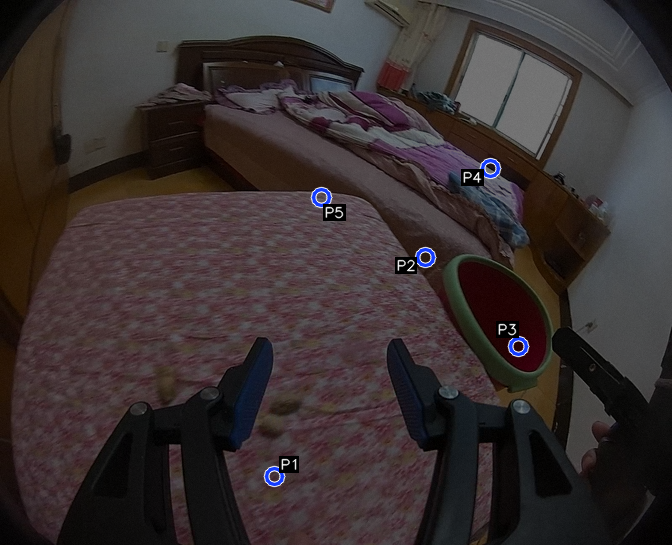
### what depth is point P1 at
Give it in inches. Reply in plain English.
Its depth is about 6.0 inches.

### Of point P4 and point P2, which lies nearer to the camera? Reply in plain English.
Closer: point P2

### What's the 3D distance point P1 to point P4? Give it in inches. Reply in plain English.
Straight line: 126.2 inches.

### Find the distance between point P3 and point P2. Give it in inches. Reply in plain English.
Around 17.3 inches.

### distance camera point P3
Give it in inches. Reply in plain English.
Estimated at 15.5 inches.

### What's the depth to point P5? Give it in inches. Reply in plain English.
18.1 inches or so.

